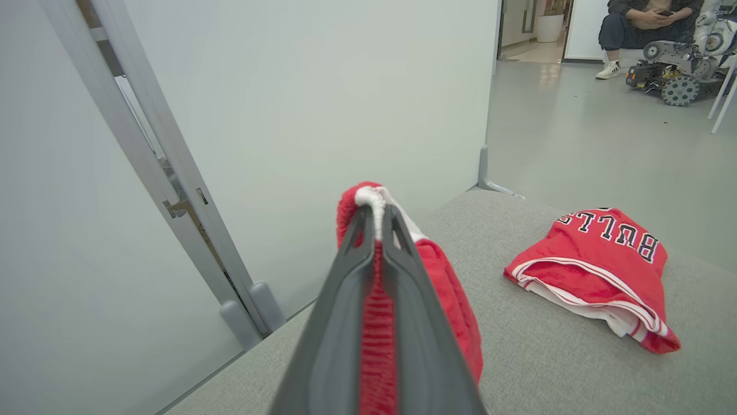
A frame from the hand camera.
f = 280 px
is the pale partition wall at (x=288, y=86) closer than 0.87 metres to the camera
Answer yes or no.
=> Yes.
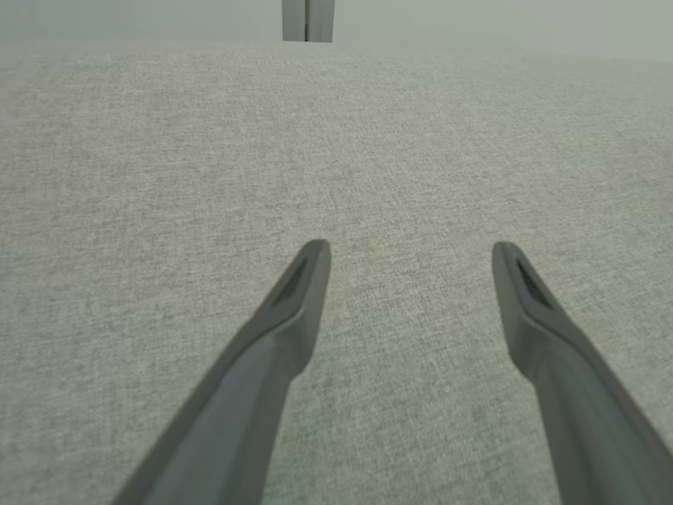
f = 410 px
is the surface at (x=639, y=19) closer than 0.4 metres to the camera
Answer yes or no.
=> No.
